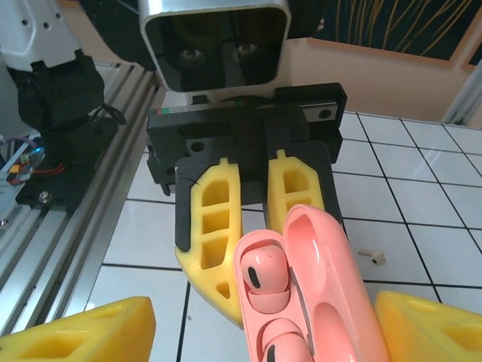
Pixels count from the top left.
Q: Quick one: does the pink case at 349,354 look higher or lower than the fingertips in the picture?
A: Lower
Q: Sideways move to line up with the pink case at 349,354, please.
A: Right by 2.3 cm
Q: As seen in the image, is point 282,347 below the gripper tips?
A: Yes
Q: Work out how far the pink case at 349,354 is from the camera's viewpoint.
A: 8.3 cm
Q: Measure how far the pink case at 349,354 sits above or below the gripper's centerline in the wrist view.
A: Down by 0.3 cm
